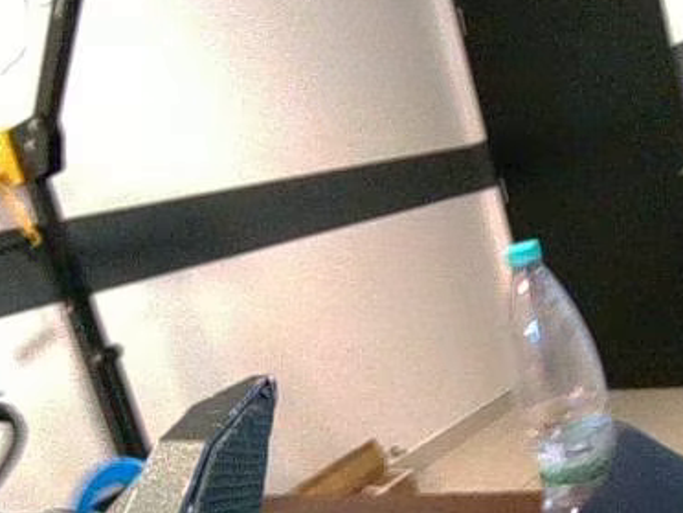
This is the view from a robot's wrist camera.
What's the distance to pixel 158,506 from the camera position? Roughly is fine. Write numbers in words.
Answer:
eight centimetres
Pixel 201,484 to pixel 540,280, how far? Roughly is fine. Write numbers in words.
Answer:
fifty-seven centimetres
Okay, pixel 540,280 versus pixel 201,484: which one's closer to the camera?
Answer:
pixel 201,484
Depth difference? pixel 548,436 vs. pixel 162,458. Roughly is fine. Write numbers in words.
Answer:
fifty-one centimetres
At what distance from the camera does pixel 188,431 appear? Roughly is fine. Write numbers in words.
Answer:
nine centimetres
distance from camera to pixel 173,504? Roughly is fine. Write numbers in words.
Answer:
eight centimetres
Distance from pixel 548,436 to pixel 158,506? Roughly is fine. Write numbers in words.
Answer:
fifty-seven centimetres
